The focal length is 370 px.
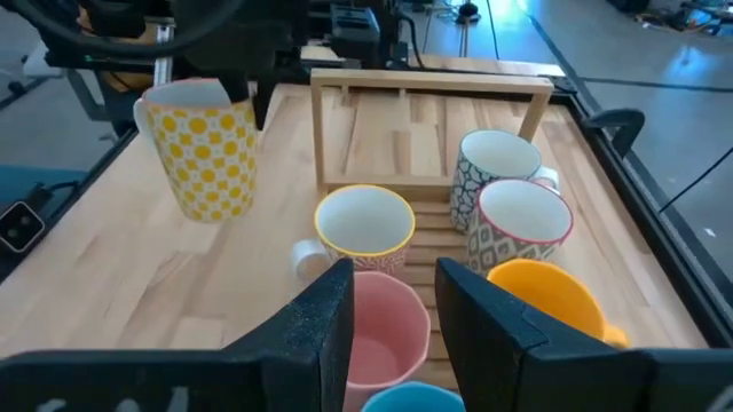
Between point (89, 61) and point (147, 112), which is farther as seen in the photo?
point (89, 61)

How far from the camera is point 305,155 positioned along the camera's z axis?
556 mm

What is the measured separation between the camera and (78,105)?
7.142 feet

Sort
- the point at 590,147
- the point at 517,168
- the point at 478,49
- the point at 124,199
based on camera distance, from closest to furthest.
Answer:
the point at 517,168
the point at 124,199
the point at 590,147
the point at 478,49

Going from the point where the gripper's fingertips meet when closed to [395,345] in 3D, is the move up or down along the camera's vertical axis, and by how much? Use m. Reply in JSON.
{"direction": "down", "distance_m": 0.097}

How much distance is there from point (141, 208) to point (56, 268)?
0.107 meters

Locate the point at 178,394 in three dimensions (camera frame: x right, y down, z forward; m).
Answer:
(-0.018, 0.018, 0.035)

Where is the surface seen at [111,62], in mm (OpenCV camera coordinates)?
(-492, -290, 715)

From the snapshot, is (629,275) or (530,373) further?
(629,275)

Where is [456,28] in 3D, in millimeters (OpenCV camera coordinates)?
(863, -1699, 3421)

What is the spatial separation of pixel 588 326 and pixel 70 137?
2.458 m

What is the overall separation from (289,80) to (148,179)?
32.8 centimetres

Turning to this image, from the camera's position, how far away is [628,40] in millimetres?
3510

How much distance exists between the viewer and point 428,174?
1.760 ft

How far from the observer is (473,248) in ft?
1.172

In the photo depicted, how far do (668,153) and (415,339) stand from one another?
2666 millimetres

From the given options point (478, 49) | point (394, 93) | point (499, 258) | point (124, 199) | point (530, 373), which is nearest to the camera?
point (530, 373)

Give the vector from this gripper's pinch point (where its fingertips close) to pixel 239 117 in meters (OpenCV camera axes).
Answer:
(-0.106, -0.090, 0.175)

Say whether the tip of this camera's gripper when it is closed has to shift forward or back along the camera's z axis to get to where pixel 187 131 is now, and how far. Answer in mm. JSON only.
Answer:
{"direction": "forward", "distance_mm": 161}

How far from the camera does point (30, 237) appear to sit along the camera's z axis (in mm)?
405

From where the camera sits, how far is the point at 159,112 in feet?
0.861

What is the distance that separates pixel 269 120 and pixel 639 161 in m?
2.319

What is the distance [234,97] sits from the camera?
0.916 feet

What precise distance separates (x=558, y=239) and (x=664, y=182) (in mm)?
2260

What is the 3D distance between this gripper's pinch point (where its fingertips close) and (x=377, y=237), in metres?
0.199

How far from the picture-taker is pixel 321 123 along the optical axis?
0.425 m

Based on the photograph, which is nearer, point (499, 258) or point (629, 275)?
point (499, 258)
